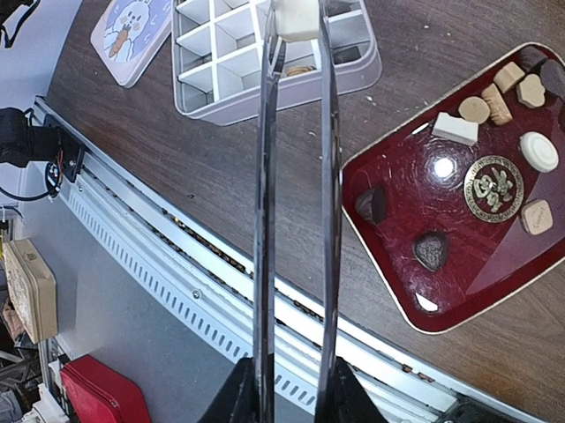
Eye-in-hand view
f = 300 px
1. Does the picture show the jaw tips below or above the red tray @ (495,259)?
below
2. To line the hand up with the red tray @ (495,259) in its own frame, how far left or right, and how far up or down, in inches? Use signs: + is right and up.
6.9, -1.4
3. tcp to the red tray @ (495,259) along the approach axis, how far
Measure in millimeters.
112
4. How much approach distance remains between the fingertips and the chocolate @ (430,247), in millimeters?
123
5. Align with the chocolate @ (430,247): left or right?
right
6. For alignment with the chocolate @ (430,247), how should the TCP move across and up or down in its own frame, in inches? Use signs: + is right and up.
4.3, -1.1
